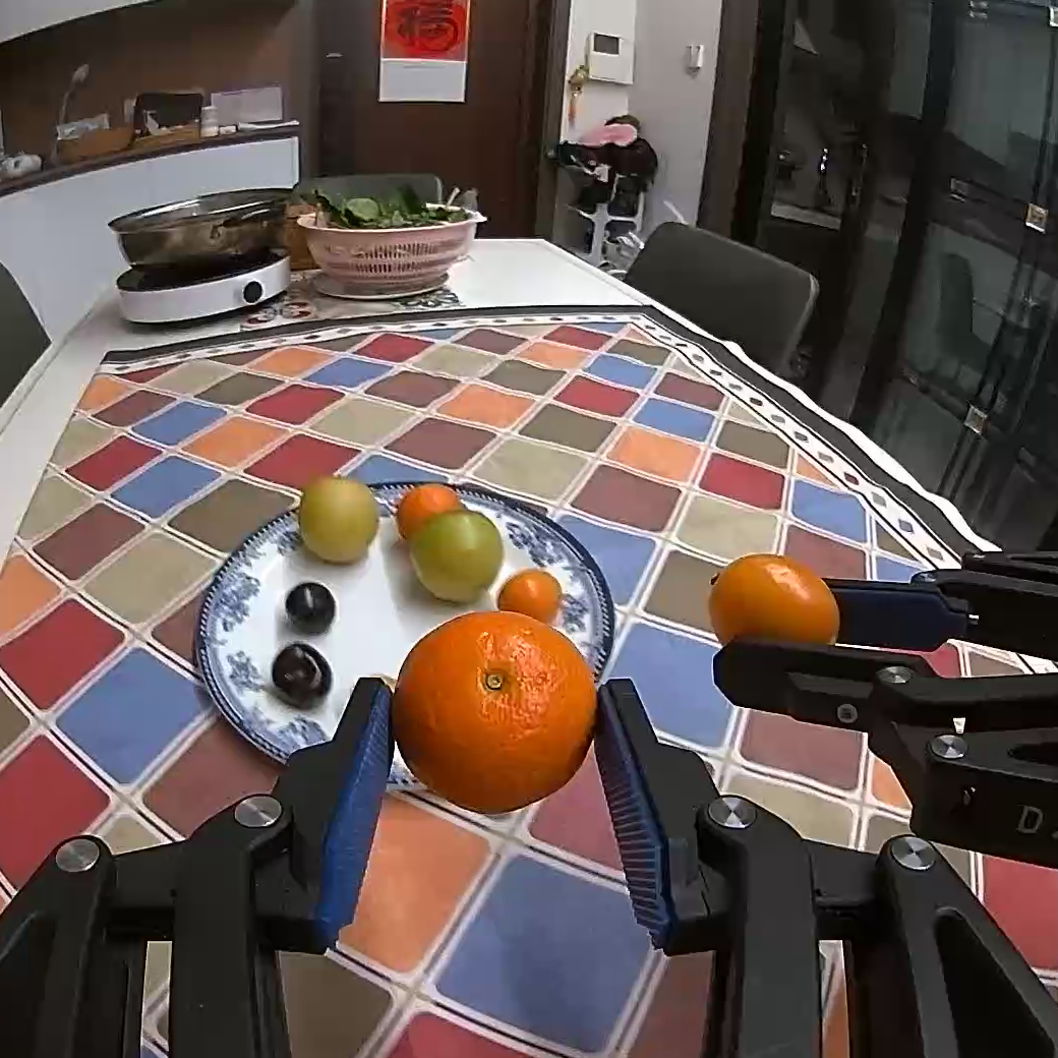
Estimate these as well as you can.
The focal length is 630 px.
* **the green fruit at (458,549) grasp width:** 48 millimeters
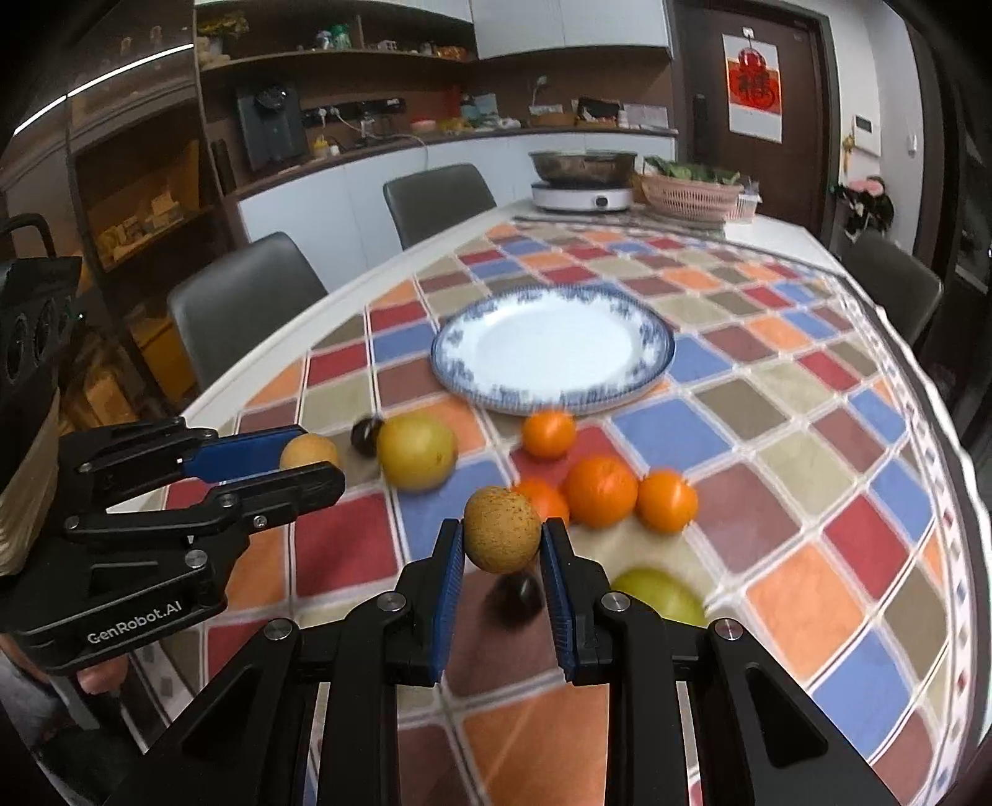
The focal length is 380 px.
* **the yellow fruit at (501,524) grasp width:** 23 millimeters
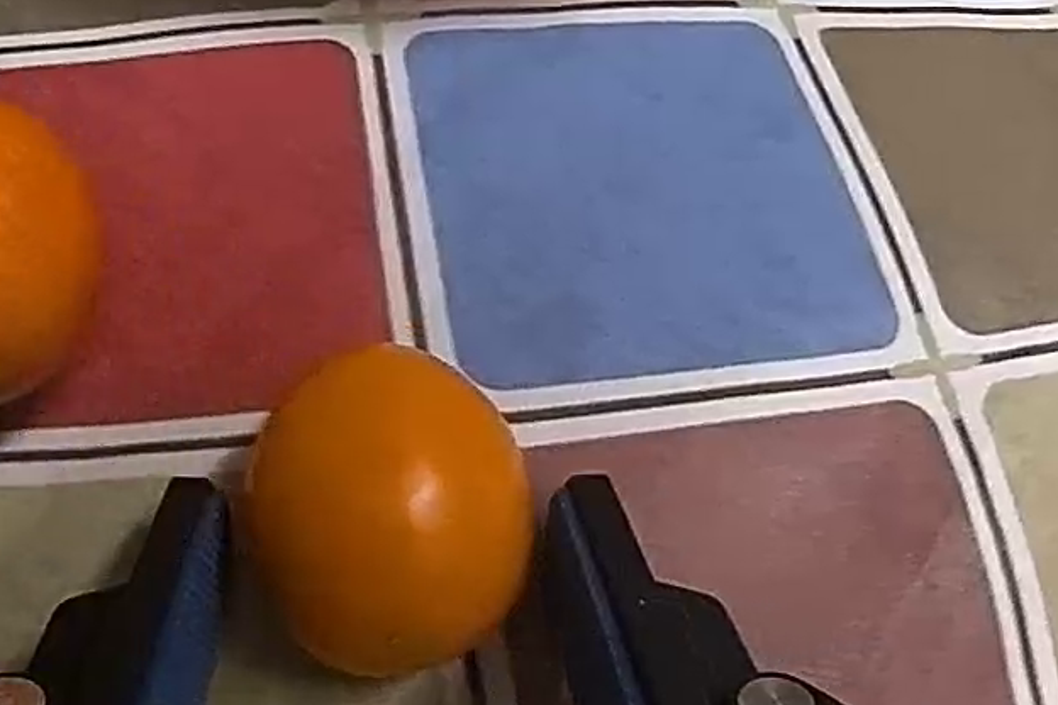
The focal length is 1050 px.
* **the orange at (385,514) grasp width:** 31 millimeters
